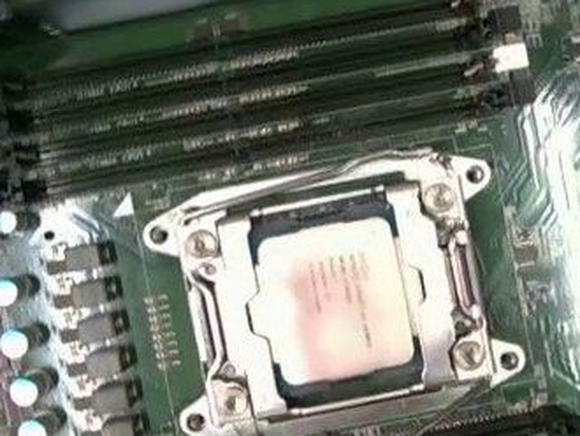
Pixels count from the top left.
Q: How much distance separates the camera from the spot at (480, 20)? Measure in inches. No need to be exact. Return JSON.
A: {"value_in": 8}
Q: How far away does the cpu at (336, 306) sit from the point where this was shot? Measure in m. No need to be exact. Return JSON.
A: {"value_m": 0.20}
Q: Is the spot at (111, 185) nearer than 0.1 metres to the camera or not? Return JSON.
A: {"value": false}
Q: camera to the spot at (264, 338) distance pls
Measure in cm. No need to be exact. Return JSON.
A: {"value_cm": 20}
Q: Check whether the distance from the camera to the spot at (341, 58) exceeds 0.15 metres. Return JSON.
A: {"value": true}
